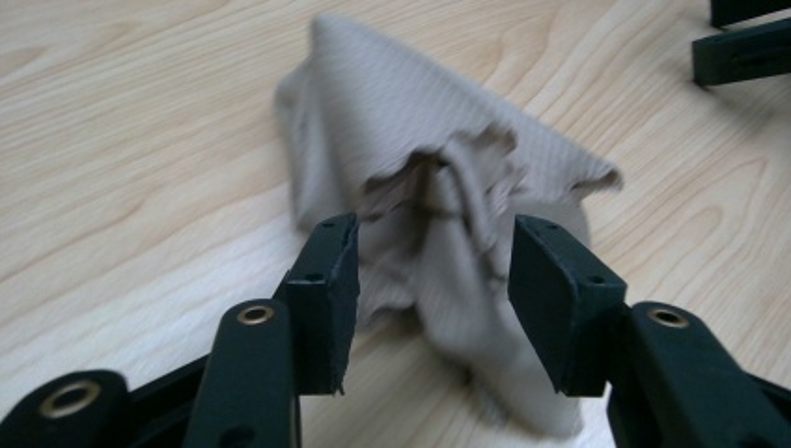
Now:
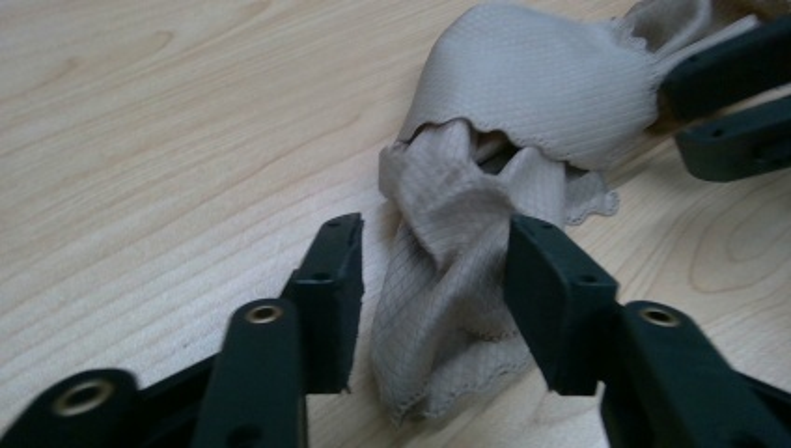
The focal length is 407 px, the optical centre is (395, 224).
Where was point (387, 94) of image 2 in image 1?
[182, 173]
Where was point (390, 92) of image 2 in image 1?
[188, 170]
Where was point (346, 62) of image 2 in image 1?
[135, 131]
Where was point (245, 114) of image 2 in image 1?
out of view
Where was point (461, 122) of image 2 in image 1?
moved
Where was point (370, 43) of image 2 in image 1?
[172, 104]
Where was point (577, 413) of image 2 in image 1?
out of view
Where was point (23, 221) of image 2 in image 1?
out of view
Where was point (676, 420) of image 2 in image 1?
on the gripper
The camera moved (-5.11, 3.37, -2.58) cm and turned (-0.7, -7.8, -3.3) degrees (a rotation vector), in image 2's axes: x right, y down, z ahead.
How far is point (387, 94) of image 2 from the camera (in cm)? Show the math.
Match in image 1: (182, 173)
Lens distortion: small
Corrected for the turn = (182, 173) rotated by (0.7, 7.8, 3.3) degrees = (251, 161)
Parallax in x = 251 − 387 = -136 px
Pixels from centre = 251 − 395 = -144 px
Depth = (focal length × move right − pixels from centre × move ahead) / parallax = (407 × (-5.11) − (-144) × (-2.58)) / (-136) = (-2079.77 − 371.52) / (-136) = -2451.29 / (-136) = 18.0 cm
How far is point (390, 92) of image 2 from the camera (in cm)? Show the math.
Match in image 1: (188, 170)
Lens distortion: small
Corrected for the turn = (188, 170) rotated by (0.7, 7.8, 3.3) degrees = (257, 158)
Parallax in x = 257 − 390 = -133 px
Pixels from centre = 257 − 395 = -138 px
Depth = (focal length × move right − pixels from centre × move ahead) / parallax = (407 × (-5.11) − (-138) × (-2.58)) / (-133) = (-2079.77 − 356.04) / (-133) = -2435.81 / (-133) = 18.3 cm
